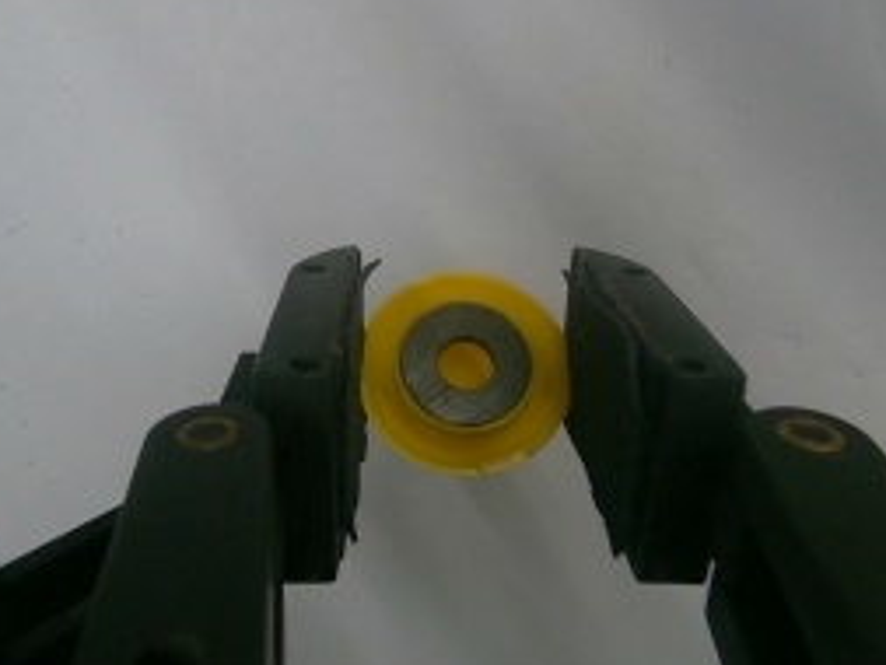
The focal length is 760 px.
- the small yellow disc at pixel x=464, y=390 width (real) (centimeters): 2.3
